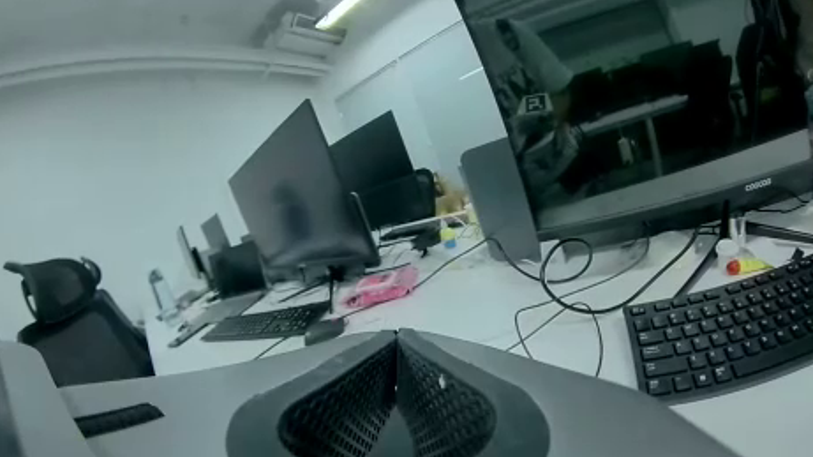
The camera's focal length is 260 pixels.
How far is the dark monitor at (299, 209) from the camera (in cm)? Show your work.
Actual size ≈ 36.1 cm
Opposite edges: (266, 139), (327, 267)
Size in pixels = √((327 − 266)² + (267 − 139)²) = 142 px
Distance from the camera = focal length × actual size ÷ size in pixels = 260 × 36.1 ÷ 142 = 66.1 cm
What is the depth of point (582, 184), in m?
0.286
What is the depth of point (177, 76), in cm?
216.6
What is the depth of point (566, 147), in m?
0.284
